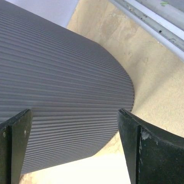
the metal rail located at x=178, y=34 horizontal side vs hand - Right.
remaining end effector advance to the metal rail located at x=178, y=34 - 108 millimetres.
